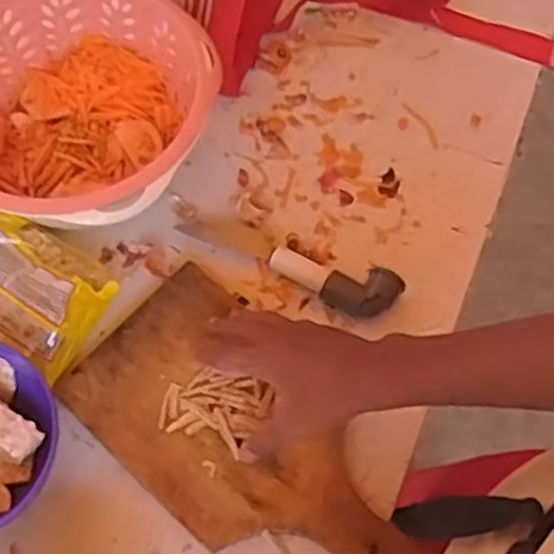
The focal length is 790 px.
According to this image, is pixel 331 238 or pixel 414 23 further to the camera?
pixel 414 23

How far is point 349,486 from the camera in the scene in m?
0.61

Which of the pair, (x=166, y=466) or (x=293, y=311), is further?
(x=293, y=311)

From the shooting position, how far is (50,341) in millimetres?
636

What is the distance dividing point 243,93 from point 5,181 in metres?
0.25

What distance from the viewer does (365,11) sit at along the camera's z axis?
0.83 m

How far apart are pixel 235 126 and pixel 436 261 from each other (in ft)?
0.76

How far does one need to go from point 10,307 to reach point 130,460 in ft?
0.52

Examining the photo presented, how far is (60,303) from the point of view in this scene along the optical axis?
25.11 inches

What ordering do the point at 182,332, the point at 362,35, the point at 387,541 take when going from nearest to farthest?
the point at 387,541, the point at 182,332, the point at 362,35

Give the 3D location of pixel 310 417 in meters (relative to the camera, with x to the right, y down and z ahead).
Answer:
(0.023, 0.097, 0.547)

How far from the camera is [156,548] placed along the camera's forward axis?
0.60 m

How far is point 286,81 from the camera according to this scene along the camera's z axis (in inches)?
31.58

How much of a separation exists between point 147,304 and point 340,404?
214 millimetres

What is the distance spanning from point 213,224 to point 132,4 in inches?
8.29

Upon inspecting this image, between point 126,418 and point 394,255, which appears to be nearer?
point 126,418

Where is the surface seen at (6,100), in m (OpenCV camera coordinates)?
(-0.256, -0.167, 0.749)

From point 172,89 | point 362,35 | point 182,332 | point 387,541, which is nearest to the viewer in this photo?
point 387,541

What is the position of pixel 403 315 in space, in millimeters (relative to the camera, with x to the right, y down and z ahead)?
(108, 33, 689)

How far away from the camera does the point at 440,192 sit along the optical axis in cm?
74.6

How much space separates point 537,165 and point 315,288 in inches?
43.96

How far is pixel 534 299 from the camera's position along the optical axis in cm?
151.0

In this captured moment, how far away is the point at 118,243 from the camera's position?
713 millimetres
